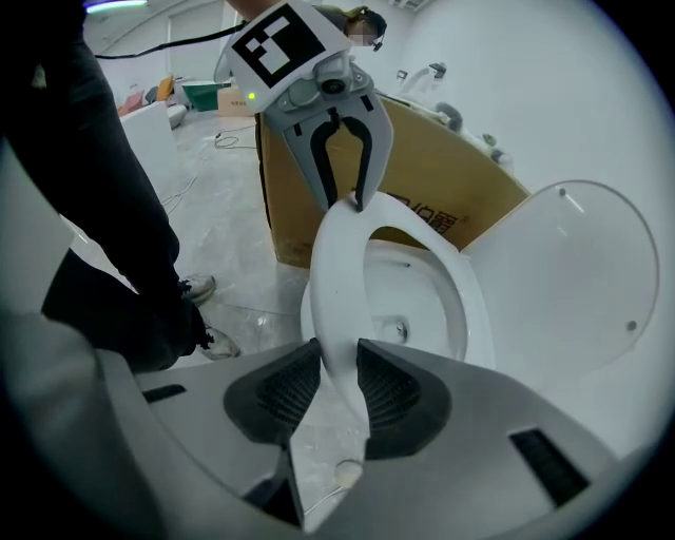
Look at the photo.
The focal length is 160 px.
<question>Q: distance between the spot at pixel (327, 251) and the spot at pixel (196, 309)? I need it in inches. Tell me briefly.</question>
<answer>Estimated: 27 inches.</answer>
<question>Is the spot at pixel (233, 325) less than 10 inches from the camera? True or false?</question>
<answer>false</answer>
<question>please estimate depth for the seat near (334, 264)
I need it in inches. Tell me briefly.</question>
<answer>About 6 inches from the camera.</answer>
